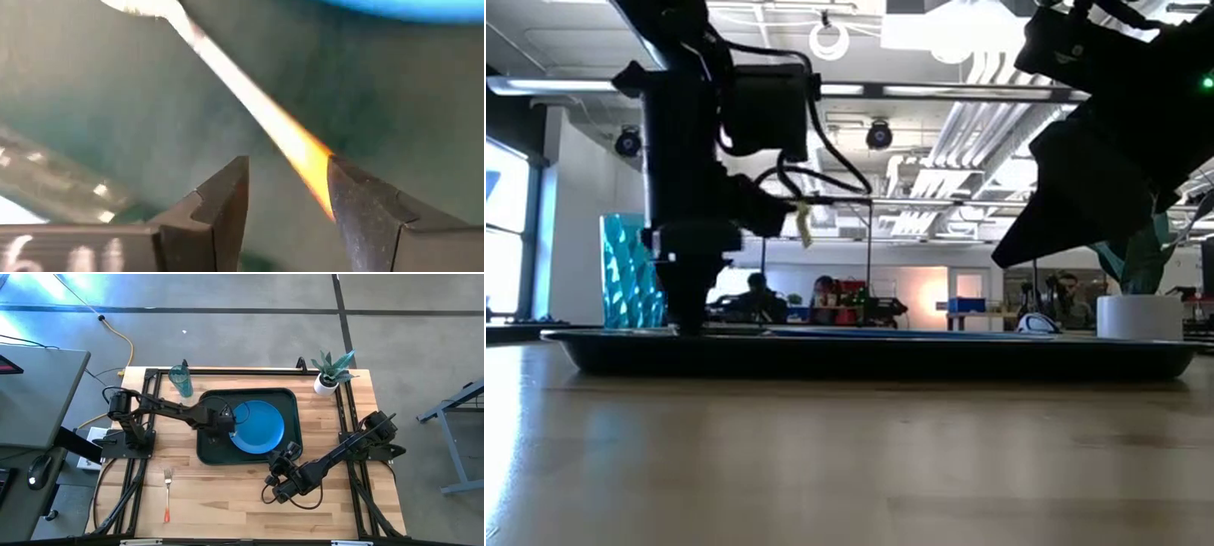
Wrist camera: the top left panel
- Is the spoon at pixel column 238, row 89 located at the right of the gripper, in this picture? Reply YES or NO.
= NO
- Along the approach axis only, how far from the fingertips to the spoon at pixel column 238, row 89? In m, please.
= 0.017
